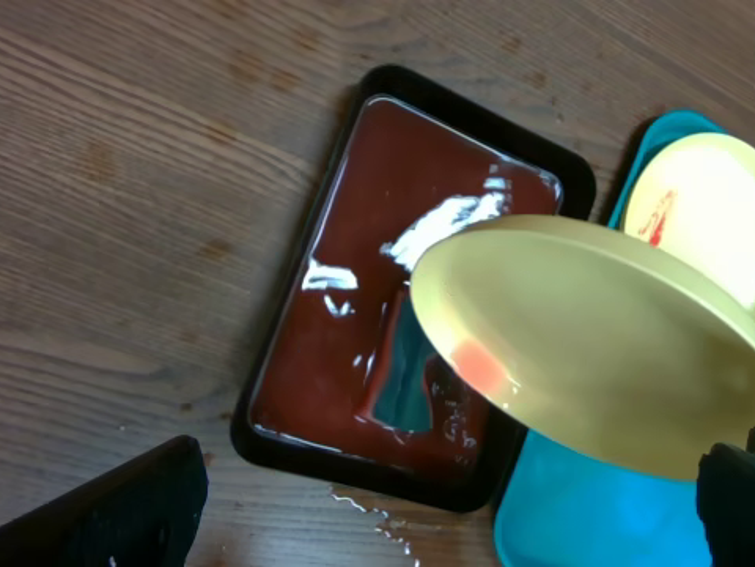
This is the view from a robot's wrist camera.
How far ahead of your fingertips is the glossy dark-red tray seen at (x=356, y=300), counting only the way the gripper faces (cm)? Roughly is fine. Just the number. 25
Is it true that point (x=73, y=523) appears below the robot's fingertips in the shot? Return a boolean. true
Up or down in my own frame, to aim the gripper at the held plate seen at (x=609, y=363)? down
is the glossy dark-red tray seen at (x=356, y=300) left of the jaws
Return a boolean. true
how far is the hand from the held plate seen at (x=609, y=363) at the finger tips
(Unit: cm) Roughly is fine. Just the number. 18
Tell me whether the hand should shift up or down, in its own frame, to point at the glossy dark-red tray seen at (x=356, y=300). down
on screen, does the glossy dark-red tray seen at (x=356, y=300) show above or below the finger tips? above
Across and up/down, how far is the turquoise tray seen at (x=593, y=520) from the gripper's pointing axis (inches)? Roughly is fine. 5 right / 12 down
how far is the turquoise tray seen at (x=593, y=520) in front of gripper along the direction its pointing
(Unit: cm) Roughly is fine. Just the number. 23
